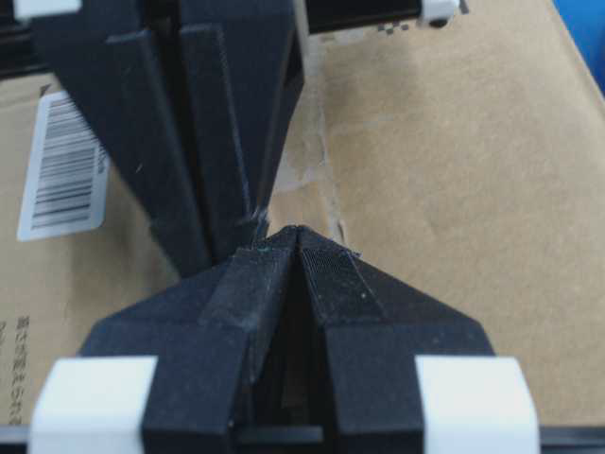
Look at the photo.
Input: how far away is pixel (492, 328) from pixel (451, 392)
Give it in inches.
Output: 3.1 in
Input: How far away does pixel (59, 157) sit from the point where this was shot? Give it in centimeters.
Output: Maybe 18.9 cm.
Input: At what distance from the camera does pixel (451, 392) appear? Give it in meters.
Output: 0.063 m from the camera.
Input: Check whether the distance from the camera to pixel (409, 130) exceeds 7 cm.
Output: Yes
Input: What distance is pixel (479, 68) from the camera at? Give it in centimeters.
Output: It's roughly 16.7 cm from the lens.
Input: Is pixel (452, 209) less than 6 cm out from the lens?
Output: No
